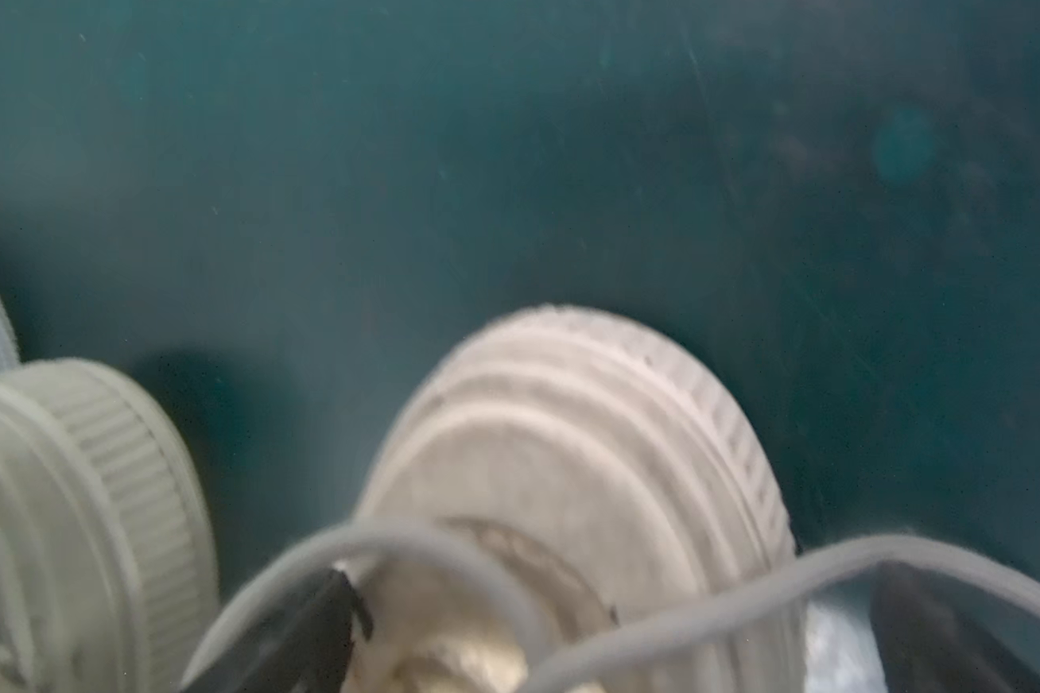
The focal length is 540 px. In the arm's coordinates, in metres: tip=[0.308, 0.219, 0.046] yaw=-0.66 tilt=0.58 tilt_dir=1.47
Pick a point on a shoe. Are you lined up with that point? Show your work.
Shoe: at (36, 573)
Going straight down, the gripper lands at: (594, 607)
Error right in the image ~ -0.146 m
Error up in the image ~ -0.013 m, after correcting for the viewing angle (in raw pixels, the point is above the landing spot)
Image right, in the arm's axes = (cos(yaw), sin(yaw)) = (cos(-0.66), sin(-0.66)) = (0.790, -0.613)
Image up, in the arm's axes = (-sin(yaw), cos(yaw)) = (0.613, 0.790)
Move = error right * image right + error up * image up = -0.146 * (0.790, -0.613) + (-0.013) * (0.613, 0.790) = (-0.123, 0.079) m
Target = tip + move = (0.308, 0.219) + (-0.123, 0.079) = (0.185, 0.298) m
Length of the move = sqrt((-0.123)**2 + 0.079**2) = 0.146 m
Lined up (within 0.02 m)? 0.146 >= 0.02, so no
